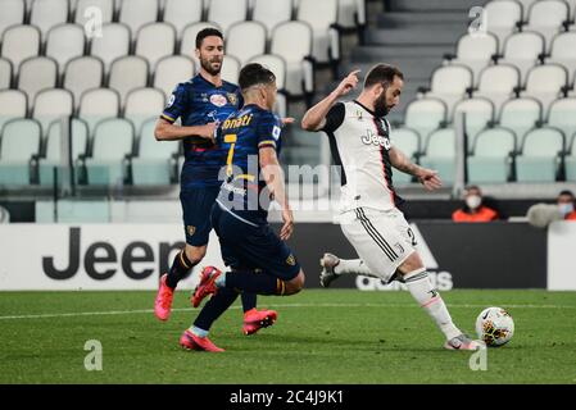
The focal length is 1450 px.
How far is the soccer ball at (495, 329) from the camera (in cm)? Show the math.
Edges: (494, 306), (494, 346)
True size ≈ 26.8 cm
Size in the image = 346 - 306 = 40 px
Depth = focal length · true size / size in the image = 1450 · 26.8 / 40 = 971.5 cm
